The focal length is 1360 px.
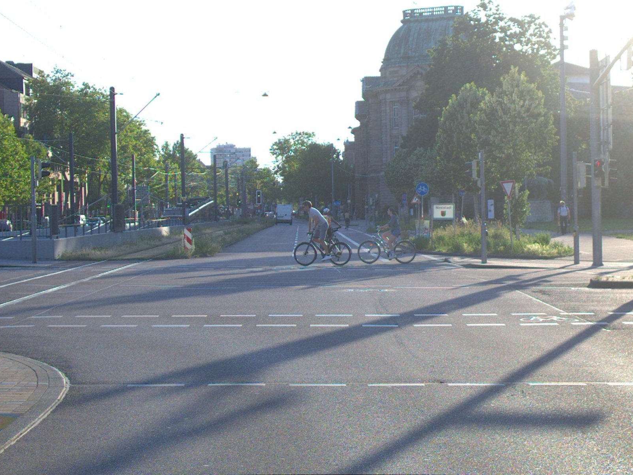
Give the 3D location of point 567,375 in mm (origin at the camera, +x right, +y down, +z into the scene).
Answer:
(2362, 1291, 12708)

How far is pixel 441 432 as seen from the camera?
9539 millimetres

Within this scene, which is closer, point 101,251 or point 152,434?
point 152,434

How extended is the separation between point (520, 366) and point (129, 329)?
6288 millimetres

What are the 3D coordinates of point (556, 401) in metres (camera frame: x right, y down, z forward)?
(1.94, 1.32, 10.96)

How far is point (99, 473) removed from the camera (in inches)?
316

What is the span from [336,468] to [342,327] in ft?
32.8

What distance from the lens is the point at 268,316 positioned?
65.4 feet

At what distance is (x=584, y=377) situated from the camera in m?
12.6

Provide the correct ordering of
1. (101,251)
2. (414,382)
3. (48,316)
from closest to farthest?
(414,382)
(48,316)
(101,251)

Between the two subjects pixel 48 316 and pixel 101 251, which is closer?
pixel 48 316

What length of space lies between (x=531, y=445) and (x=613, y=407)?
6.15 feet

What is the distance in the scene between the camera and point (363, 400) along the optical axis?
1106cm

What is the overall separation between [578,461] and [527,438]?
0.78 metres

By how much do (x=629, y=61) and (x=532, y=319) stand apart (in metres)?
18.9

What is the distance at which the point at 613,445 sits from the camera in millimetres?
8995

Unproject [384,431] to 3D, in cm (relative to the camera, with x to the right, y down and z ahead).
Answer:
(48, 136, 954)

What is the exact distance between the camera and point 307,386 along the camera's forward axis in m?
11.9

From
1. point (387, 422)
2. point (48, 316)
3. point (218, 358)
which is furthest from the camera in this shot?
point (48, 316)

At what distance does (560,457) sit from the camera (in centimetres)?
852

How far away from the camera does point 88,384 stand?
1207 cm

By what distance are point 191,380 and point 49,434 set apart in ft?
9.51

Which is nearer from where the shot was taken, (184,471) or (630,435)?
(184,471)
